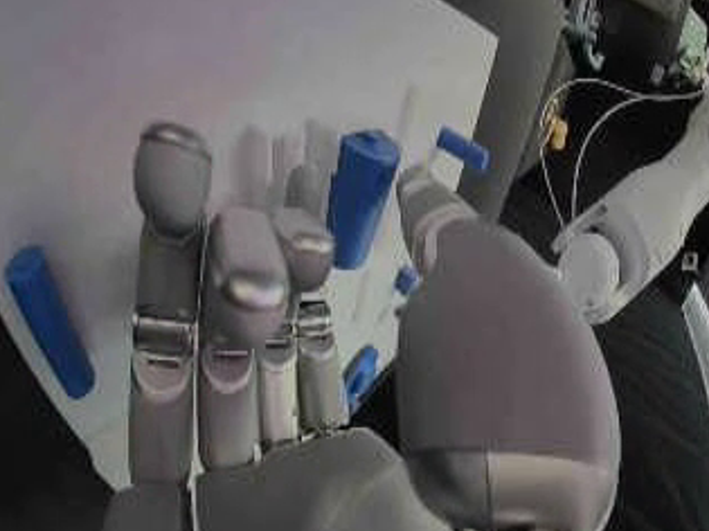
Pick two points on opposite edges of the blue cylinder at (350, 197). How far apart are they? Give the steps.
True size ≈ 2.9 cm
Opposite edges: (329, 193), (384, 205)
Size in the image = √((384 − 329)² + (205 − 193)²) = 56 px
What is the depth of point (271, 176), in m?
0.141
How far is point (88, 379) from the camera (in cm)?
9.1
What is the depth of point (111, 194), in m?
0.088
